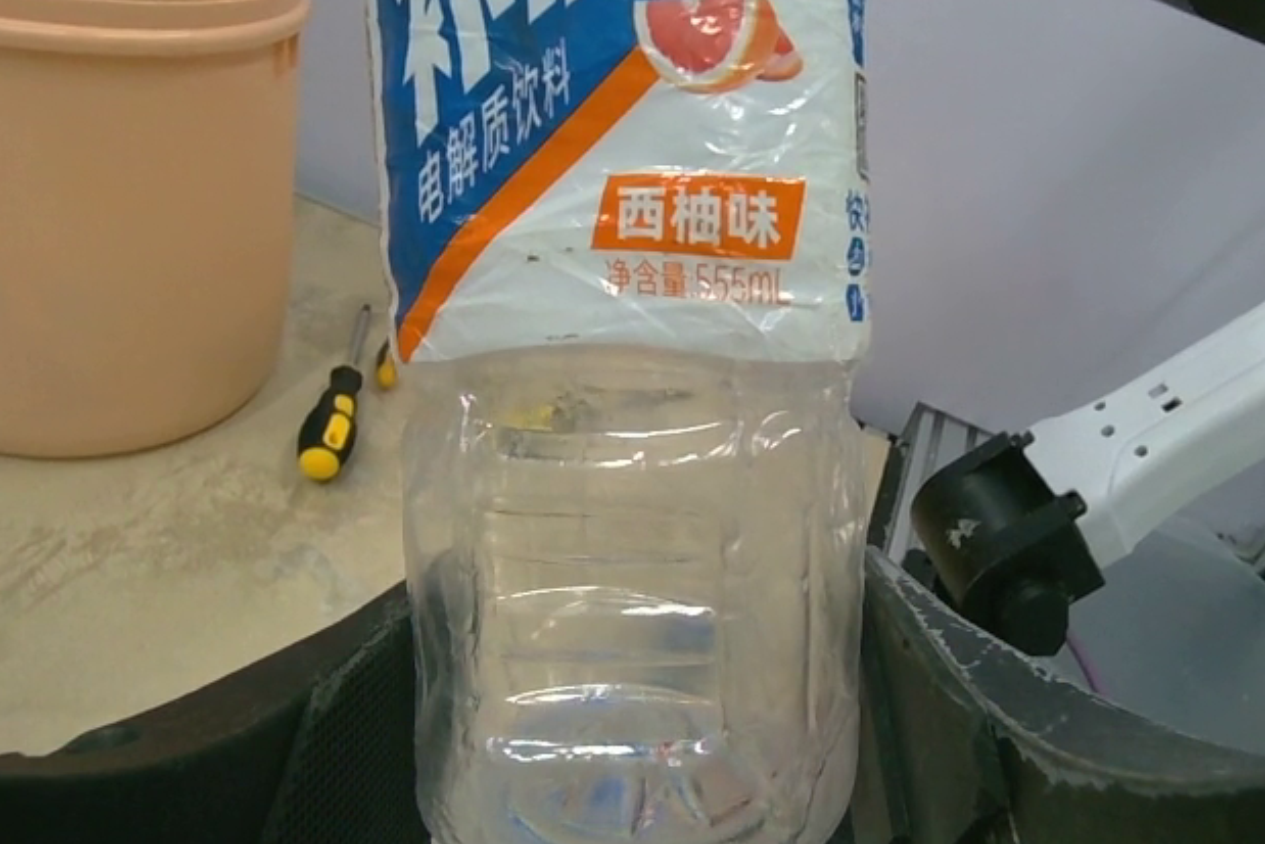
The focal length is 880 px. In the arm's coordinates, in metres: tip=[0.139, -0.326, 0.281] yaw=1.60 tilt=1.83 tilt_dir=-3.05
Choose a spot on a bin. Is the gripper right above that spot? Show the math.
Bin: pixel (56, 227)
Where the gripper would land: (664, 560)
Offset right in the picture ≈ -0.265 m
Offset up in the picture ≈ 0.259 m
Picture right, in the arm's axes = (cos(yaw), sin(yaw)) = (cos(1.60), sin(1.60)) = (-0.029, 1.000)
Picture up, in the arm's axes = (-sin(yaw), cos(yaw)) = (-1.000, -0.029)
Move = offset right × picture right + offset up × picture up = -0.265 × (-0.029, 1.000) + 0.259 × (-1.000, -0.029) = (-0.251, -0.273) m
Goal = tip + move = (0.139, -0.326) + (-0.251, -0.273) = (-0.112, -0.599) m
Distance to move = √((-0.251)² + (-0.273)²) = 0.371 m
Lined up (within 0.02 m)? 0.371 ≥ 0.02, so no
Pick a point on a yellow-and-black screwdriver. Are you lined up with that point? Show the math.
Yellow-and-black screwdriver: pixel (332, 422)
Where the gripper would land: (664, 560)
Offset right in the picture ≈ -0.162 m
Offset up in the picture ≈ 0.317 m
Picture right, in the arm's axes = (cos(yaw), sin(yaw)) = (cos(1.60), sin(1.60)) = (-0.029, 1.000)
Picture up, in the arm's axes = (-sin(yaw), cos(yaw)) = (-1.000, -0.029)
Move = offset right × picture right + offset up × picture up = -0.162 × (-0.029, 1.000) + 0.317 × (-1.000, -0.029) = (-0.312, -0.171) m
Goal = tip + move = (0.139, -0.326) + (-0.312, -0.171) = (-0.173, -0.497) m
Distance to move = √((-0.312)² + (-0.171)²) = 0.356 m
Lined up (within 0.02 m)? 0.356 ≥ 0.02, so no
